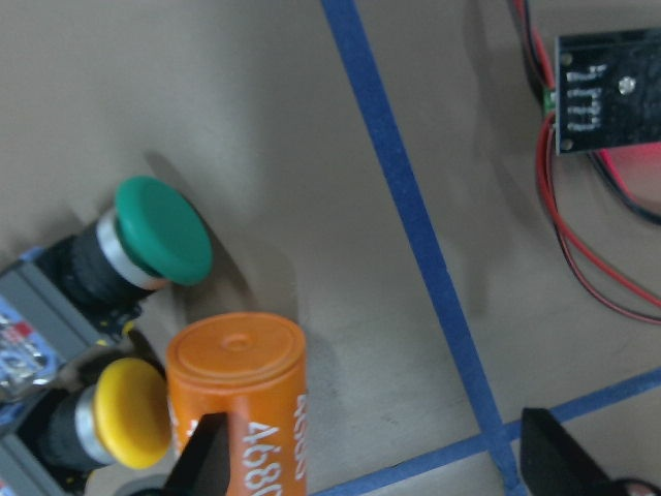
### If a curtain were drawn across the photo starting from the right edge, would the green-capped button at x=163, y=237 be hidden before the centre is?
no

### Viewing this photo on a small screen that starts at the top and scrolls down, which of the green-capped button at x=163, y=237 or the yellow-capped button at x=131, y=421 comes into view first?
the green-capped button

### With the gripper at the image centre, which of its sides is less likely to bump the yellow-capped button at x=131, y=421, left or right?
right

